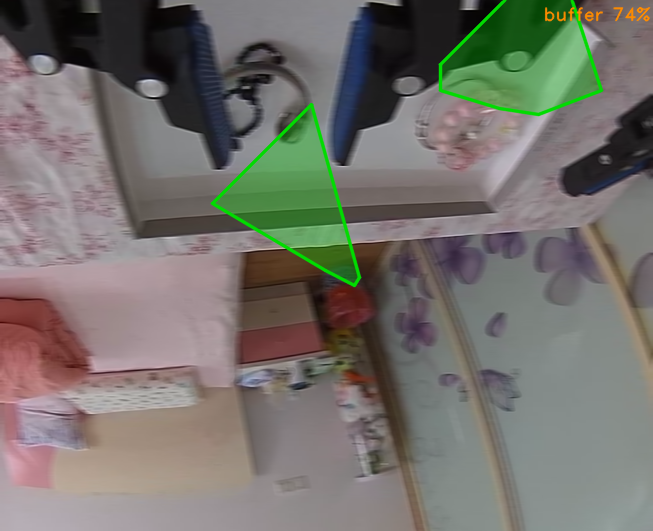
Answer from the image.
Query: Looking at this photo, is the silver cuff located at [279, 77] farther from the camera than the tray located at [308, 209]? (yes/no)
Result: No
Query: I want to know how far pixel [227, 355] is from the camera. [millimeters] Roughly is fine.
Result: 1557 millimeters
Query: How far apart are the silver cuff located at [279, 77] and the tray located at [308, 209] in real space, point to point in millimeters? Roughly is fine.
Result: 112 millimeters
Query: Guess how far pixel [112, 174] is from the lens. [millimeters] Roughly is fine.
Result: 179 millimeters
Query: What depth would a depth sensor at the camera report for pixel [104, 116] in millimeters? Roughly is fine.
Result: 152 millimeters
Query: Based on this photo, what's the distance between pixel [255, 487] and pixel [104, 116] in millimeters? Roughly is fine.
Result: 2112 millimeters
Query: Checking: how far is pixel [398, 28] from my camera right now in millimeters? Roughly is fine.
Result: 61 millimeters
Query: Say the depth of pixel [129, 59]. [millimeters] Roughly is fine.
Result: 59 millimeters
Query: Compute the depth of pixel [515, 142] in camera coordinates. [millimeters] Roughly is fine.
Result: 298 millimeters
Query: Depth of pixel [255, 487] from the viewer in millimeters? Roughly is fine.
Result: 1773 millimeters
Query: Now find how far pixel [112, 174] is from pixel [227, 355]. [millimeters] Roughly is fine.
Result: 1484 millimeters
